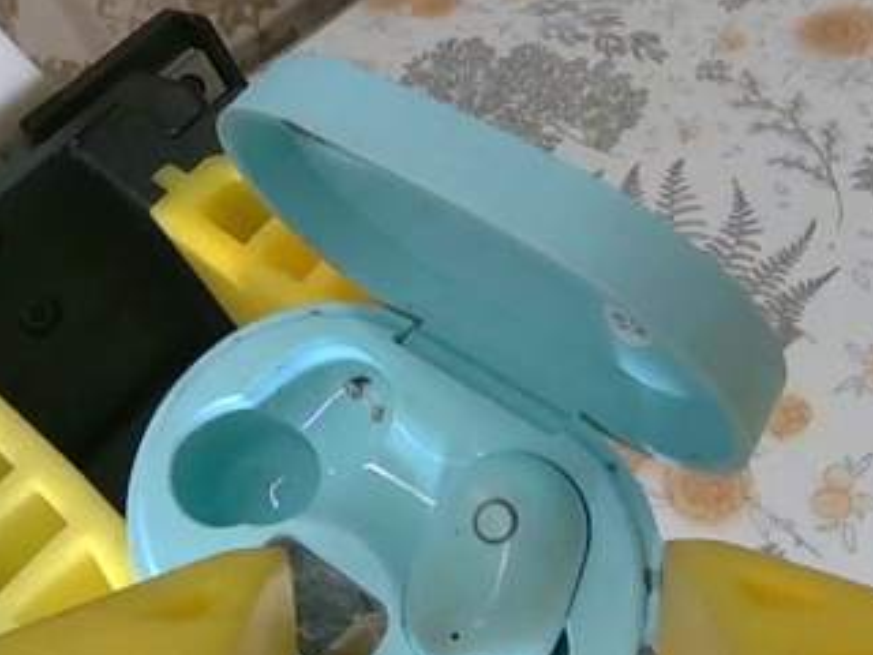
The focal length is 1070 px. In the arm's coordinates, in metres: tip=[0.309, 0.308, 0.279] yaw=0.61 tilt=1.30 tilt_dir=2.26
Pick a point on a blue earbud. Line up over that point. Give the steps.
Blue earbud: at (497, 588)
Spot straight below the gripper: (494, 625)
Gap right in the picture ≈ 0.000 m
Gap up in the picture ≈ 0.004 m
Picture right, in the arm's axes = (cos(yaw), sin(yaw)) = (cos(0.61), sin(0.61)) = (0.820, 0.573)
Picture up, in the arm's axes = (-sin(yaw), cos(yaw)) = (-0.573, 0.820)
Move = gap right × picture right + gap up × picture up = 0.000 × (0.820, 0.573) + 0.004 × (-0.573, 0.820) = (-0.002, 0.003) m
Goal = tip + move = (0.309, 0.308) + (-0.002, 0.003) = (0.307, 0.311) m
Distance to move = √((-0.002)² + 0.003²) = 0.004 m
Lined up to begin with (within 0.02 m)? 0.004 < 0.02, so yes
